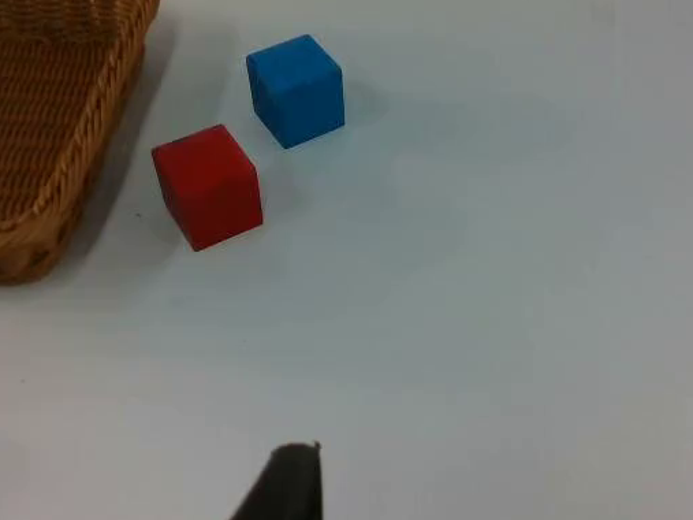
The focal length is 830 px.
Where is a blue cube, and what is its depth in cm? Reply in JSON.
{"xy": [297, 88], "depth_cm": 54.9}
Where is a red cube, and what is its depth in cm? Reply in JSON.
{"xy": [209, 185], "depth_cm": 48.9}
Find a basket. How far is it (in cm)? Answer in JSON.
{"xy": [86, 129], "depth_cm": 50.0}
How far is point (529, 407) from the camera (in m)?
0.442
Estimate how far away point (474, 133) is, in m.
0.585
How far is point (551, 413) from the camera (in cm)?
43.8
